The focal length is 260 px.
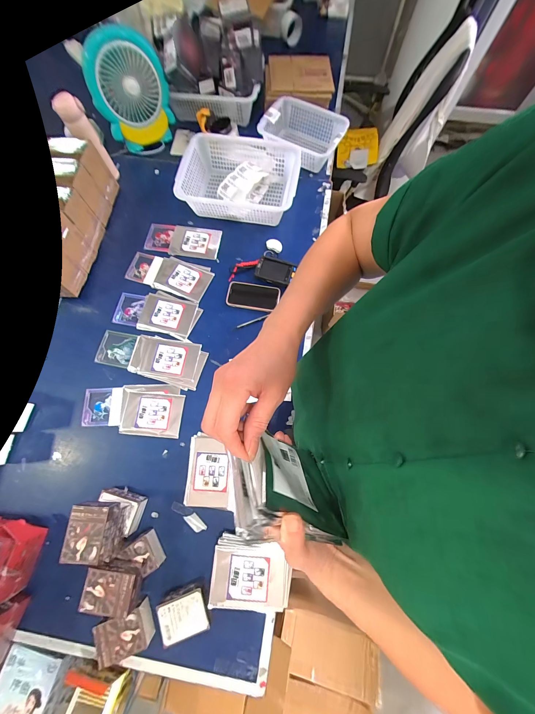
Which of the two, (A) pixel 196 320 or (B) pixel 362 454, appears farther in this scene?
(A) pixel 196 320

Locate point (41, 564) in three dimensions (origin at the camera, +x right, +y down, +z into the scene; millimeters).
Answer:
(-518, 476, 599)

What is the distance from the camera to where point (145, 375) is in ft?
2.349

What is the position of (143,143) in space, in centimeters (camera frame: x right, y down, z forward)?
(-46.2, -79.6, 97.5)

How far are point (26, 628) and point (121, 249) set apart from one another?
3.304 feet

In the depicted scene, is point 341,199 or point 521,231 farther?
point 341,199

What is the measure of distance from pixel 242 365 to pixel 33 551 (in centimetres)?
73.0

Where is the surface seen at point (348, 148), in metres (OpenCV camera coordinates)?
(0.409, -1.053, 1.320)

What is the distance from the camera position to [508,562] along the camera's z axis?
14.2 centimetres

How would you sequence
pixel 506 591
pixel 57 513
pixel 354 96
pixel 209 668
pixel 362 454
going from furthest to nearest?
pixel 354 96 > pixel 57 513 > pixel 209 668 > pixel 362 454 > pixel 506 591

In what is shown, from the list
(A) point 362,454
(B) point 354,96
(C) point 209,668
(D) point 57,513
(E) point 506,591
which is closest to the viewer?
(E) point 506,591

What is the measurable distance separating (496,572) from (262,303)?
69.8 centimetres

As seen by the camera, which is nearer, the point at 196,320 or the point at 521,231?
the point at 521,231

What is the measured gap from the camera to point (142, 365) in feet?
2.376

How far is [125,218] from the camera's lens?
924mm

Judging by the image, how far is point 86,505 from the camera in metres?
0.515

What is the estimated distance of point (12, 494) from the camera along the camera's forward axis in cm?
64.6

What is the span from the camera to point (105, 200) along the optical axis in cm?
85.5

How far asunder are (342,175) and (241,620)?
1.495 meters

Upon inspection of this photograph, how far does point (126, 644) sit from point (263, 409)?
2.134 ft

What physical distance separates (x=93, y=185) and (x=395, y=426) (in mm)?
1031

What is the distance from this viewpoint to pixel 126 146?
3.132 feet

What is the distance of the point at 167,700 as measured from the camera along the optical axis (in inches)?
29.54
